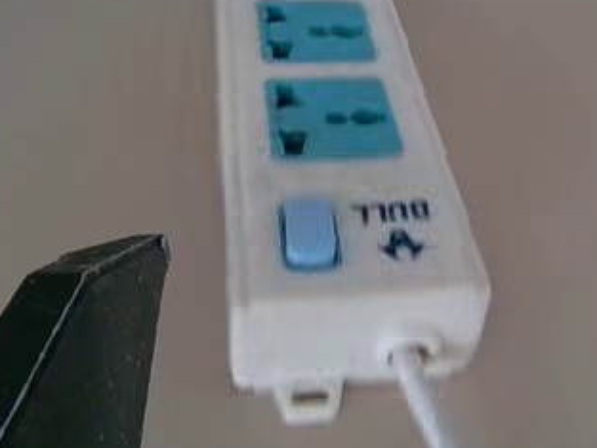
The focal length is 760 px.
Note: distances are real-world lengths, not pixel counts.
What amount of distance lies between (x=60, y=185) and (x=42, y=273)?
0.500ft

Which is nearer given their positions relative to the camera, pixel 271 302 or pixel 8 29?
pixel 271 302

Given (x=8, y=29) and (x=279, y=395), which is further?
(x=8, y=29)

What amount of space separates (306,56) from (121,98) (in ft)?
0.230

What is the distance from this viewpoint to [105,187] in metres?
0.224

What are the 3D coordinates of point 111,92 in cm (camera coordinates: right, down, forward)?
(-6.2, -4.4, 25.2)

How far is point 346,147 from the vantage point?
7.57 inches

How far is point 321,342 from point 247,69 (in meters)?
0.086

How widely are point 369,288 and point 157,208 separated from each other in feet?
0.272

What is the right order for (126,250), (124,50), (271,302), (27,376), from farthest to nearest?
(124,50)
(271,302)
(126,250)
(27,376)

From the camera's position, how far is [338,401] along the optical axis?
180mm

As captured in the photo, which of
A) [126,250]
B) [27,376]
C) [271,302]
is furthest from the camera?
[271,302]

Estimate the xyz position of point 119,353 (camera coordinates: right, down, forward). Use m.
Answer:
(-0.020, 0.014, 0.085)

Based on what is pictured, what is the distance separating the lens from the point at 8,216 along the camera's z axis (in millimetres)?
214

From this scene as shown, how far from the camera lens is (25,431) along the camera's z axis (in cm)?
6.3

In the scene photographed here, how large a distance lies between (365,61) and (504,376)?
9.6 centimetres

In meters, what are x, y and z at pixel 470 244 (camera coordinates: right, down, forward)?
(0.040, 0.005, 0.175)

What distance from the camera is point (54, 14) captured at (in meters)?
0.279

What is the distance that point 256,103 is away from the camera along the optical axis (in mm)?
204

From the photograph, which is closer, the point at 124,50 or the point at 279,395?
the point at 279,395

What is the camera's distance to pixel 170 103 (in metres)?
0.251

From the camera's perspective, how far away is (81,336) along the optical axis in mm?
74
